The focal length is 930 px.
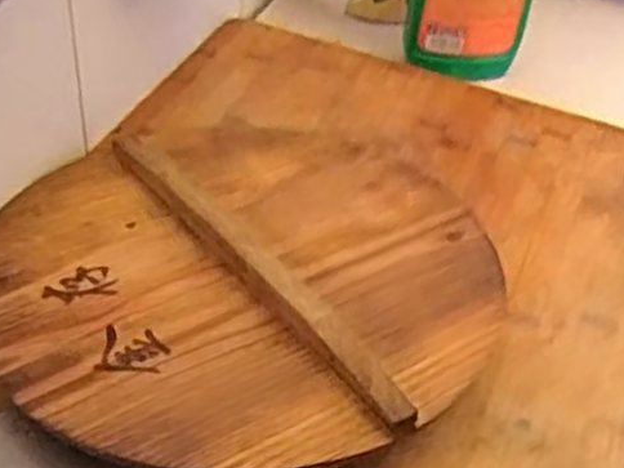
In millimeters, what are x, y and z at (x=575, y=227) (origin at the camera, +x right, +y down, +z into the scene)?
(182, -4, 649)

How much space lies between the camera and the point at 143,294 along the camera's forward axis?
518 millimetres

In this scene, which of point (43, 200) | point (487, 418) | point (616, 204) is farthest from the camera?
point (616, 204)

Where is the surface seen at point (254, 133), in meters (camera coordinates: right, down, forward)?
(-0.042, -0.074, 0.679)

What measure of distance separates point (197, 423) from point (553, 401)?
21.2 cm

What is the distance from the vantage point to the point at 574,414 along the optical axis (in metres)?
0.53

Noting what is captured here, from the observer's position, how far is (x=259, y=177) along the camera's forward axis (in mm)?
622

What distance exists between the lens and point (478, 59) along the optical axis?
0.81 m

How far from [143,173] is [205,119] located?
9.6 cm

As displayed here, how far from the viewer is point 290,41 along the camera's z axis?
2.622 ft

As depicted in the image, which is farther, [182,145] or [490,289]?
[182,145]

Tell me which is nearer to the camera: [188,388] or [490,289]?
[188,388]

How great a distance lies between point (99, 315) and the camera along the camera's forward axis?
0.50 meters

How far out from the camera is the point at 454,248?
1.863ft

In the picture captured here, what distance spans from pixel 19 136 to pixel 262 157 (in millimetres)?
162

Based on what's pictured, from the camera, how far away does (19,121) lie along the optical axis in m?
0.59

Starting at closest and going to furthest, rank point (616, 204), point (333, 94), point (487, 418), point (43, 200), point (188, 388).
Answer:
point (188, 388) < point (487, 418) < point (43, 200) < point (616, 204) < point (333, 94)

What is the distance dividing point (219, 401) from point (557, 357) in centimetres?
21.6

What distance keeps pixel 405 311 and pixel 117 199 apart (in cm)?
20.5

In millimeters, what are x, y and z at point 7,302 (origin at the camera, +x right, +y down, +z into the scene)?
(-171, 38, 511)

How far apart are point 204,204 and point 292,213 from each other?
0.198ft

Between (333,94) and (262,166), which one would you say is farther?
(333,94)

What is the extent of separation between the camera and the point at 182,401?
454 mm
